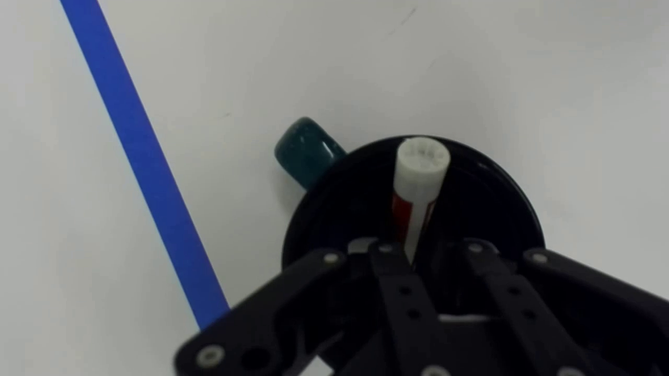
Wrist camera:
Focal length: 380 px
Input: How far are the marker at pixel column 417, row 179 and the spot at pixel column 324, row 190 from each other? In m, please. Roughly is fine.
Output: It's about 0.06 m.
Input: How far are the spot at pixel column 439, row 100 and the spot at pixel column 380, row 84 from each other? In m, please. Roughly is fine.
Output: It's about 0.04 m.
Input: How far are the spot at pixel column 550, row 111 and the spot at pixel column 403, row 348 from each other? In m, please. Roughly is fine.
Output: It's about 0.22 m.
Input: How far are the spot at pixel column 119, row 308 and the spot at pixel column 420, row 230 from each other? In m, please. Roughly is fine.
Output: It's about 0.21 m.
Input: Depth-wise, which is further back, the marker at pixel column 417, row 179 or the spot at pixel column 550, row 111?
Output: The spot at pixel column 550, row 111, by depth.
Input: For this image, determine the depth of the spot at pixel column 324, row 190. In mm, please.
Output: Close to 176 mm.
